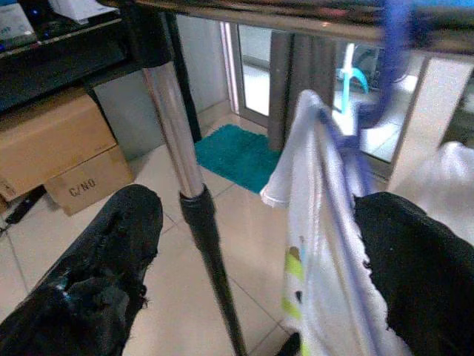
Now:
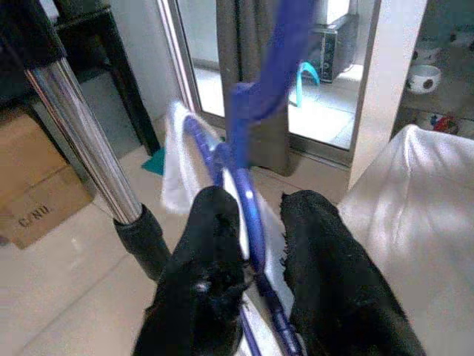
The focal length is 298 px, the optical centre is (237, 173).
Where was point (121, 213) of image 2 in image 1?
[187, 187]
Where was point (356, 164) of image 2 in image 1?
[396, 177]
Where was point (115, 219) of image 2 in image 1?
[181, 191]
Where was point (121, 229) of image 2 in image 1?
[184, 202]
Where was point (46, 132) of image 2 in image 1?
[102, 112]
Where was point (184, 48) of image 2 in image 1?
[236, 46]
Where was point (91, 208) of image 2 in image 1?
hidden
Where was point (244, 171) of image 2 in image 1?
moved
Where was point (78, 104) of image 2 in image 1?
[169, 94]
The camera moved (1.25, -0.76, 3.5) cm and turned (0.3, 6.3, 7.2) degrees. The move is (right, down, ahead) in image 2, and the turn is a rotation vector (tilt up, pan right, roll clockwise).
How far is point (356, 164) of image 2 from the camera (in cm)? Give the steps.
Match in image 1: (396, 177)
Lens distortion: small
Corrected for the turn = (396, 177) rotated by (-0.3, -6.3, -7.2) degrees = (356, 161)
Disparity in y = 161 - 164 = -3 px, too small to triangulate
Depth by eye ≈ 73.5 cm
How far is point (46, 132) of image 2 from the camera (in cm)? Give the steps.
Match in image 1: (102, 112)
Lens distortion: small
Corrected for the turn = (102, 112) rotated by (-0.3, -6.3, -7.2) degrees = (53, 131)
Disparity in x = 53 - 46 = 7 px, too small to triangulate
Depth by eye ≈ 122.1 cm
